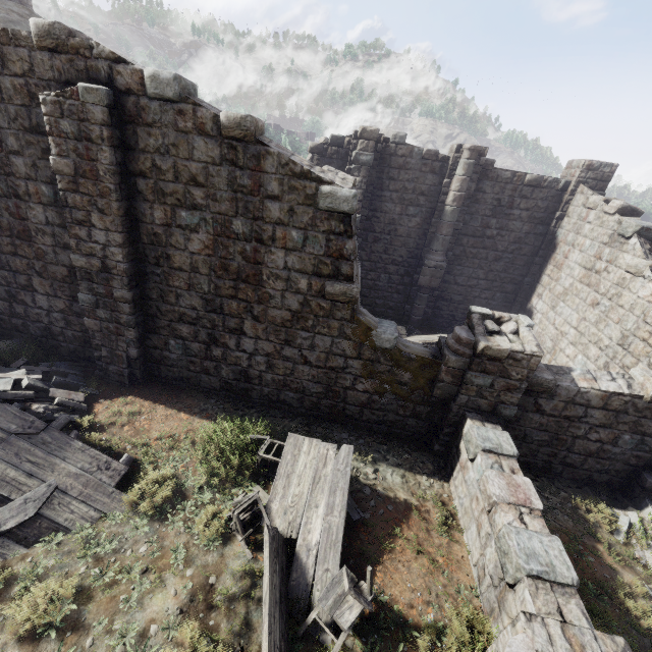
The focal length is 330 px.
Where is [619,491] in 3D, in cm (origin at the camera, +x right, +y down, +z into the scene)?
(761, 429, 845)

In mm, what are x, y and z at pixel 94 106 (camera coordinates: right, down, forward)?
(-4255, -4030, 5984)

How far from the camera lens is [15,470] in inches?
216

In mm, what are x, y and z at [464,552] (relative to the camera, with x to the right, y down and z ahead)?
(2635, 4327, 6223)

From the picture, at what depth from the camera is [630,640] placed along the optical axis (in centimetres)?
530

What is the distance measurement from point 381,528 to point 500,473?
2.49 m

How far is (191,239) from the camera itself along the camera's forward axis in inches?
286

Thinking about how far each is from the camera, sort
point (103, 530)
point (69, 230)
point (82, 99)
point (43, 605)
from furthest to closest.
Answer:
point (69, 230)
point (82, 99)
point (103, 530)
point (43, 605)

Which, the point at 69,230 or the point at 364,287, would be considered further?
the point at 364,287

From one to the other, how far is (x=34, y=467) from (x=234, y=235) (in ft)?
18.2

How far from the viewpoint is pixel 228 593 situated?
487 centimetres

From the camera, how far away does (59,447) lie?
598 cm

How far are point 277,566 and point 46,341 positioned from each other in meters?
9.04

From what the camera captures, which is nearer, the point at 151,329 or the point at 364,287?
the point at 151,329

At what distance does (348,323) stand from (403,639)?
5492 millimetres

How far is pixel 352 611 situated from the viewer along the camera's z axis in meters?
4.58

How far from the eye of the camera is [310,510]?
5879mm

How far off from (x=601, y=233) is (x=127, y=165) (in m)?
14.5

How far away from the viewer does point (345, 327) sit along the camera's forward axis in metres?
7.65

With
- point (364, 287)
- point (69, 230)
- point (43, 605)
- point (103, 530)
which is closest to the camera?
point (43, 605)

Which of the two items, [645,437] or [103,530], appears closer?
[103,530]

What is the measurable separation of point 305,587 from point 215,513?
200 centimetres

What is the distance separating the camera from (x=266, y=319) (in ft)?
25.8
